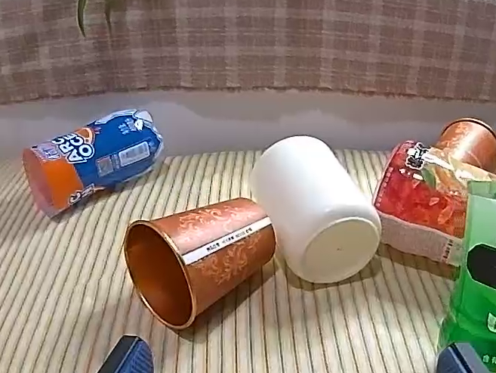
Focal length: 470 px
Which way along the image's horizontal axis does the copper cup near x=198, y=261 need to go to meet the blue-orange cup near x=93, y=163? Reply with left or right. left
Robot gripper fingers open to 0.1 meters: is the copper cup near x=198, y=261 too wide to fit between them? nope
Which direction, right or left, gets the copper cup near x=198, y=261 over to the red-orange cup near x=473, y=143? right
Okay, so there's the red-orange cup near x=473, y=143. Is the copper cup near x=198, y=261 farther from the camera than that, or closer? closer
